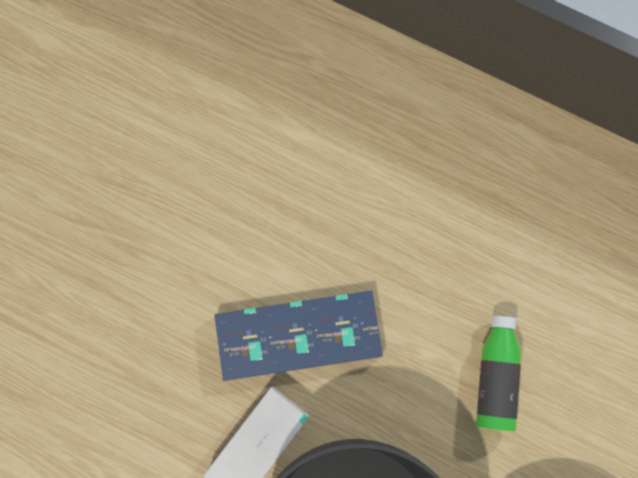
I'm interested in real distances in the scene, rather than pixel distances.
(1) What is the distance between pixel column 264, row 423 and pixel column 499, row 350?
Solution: 11.9 inches
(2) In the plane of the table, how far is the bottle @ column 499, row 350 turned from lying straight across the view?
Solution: 84 deg
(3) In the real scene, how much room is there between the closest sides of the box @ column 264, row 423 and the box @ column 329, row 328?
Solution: 0.6 inches
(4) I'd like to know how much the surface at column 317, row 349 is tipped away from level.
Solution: 0 deg
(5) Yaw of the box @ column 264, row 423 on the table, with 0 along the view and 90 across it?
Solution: 34 deg
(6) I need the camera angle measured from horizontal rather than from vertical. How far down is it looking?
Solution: 81 deg
